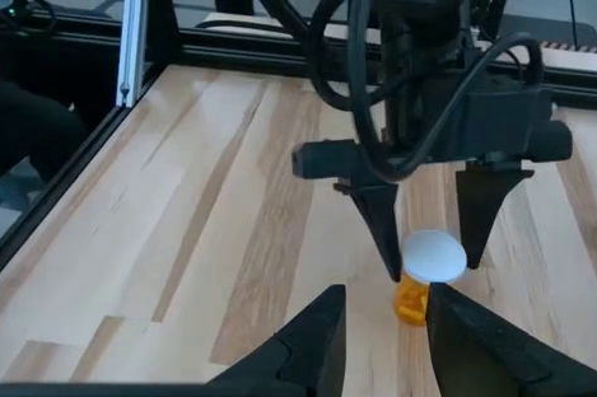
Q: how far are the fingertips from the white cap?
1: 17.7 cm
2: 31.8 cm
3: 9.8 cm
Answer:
1
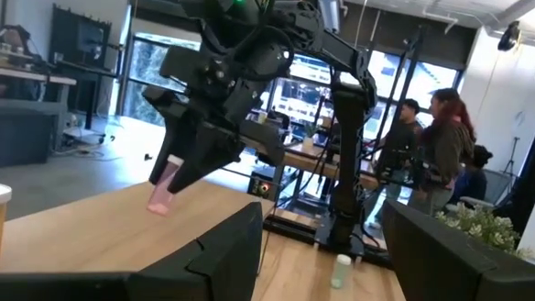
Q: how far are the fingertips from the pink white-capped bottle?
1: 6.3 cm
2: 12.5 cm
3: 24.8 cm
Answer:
3
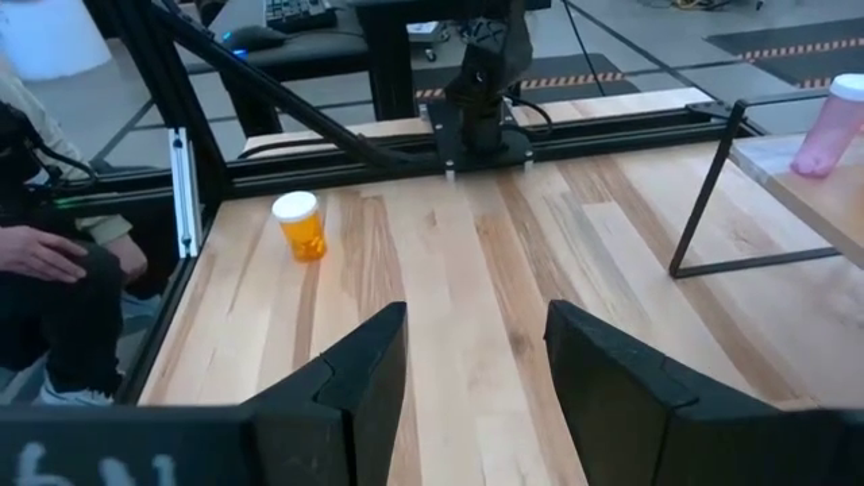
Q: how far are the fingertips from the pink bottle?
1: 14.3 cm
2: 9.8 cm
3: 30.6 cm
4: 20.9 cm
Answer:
3
